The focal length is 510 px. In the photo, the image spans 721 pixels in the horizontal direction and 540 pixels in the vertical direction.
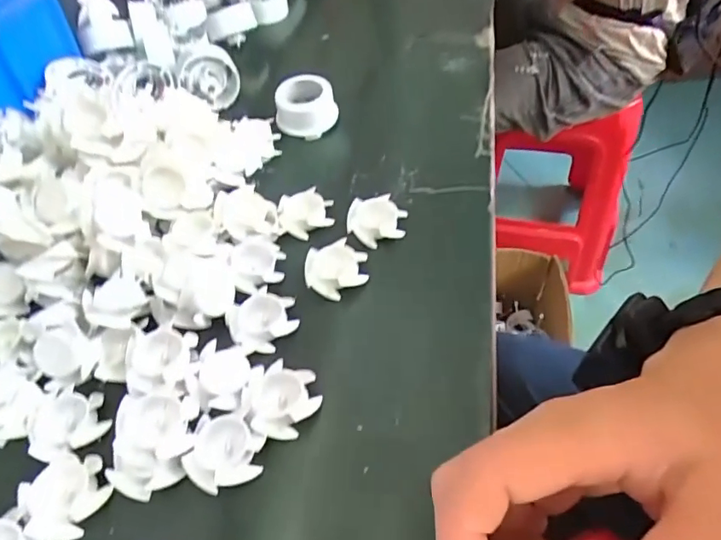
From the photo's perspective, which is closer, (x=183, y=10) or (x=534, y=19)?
(x=183, y=10)

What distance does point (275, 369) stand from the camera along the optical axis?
11.21 inches

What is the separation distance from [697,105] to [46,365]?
45.25 inches

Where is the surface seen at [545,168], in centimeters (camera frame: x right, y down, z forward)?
(50.6, -27.9, 140.8)

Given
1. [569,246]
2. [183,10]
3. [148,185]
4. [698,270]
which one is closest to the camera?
[148,185]

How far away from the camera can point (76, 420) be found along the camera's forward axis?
0.944ft

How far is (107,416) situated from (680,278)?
143.8cm

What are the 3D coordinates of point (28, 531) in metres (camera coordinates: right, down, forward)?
(-0.157, 0.123, 0.242)

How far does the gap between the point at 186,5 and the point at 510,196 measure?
1.035 meters

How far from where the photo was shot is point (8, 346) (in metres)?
0.317

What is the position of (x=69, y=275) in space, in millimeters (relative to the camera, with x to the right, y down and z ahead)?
(-183, 3, 324)

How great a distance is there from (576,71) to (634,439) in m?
0.807

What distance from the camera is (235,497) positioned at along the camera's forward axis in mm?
253

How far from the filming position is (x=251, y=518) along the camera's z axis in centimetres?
24.6

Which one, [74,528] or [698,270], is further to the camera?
[698,270]

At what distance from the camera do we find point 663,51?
0.851 metres

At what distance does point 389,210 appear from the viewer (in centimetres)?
36.1

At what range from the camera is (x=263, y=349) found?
0.307 metres

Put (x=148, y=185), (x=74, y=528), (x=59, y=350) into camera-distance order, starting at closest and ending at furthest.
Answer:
(x=74, y=528) < (x=59, y=350) < (x=148, y=185)

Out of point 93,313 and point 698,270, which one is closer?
point 93,313

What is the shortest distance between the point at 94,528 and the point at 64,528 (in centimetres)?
1.3

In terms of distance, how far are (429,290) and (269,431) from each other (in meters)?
0.151

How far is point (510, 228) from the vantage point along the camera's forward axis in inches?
44.96
